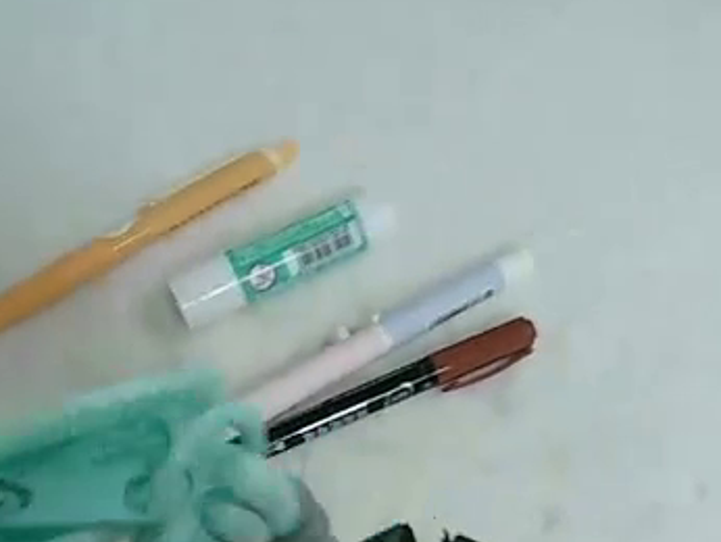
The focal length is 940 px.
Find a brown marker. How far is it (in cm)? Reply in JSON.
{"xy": [403, 382], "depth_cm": 32.8}
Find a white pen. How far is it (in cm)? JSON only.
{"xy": [403, 317], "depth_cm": 33.7}
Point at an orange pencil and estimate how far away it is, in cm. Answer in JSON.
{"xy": [113, 244], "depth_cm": 32.8}
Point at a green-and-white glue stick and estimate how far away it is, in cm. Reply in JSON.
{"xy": [282, 257], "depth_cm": 32.6}
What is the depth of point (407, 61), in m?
0.37
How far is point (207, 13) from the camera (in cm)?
36.0
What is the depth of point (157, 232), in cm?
33.3
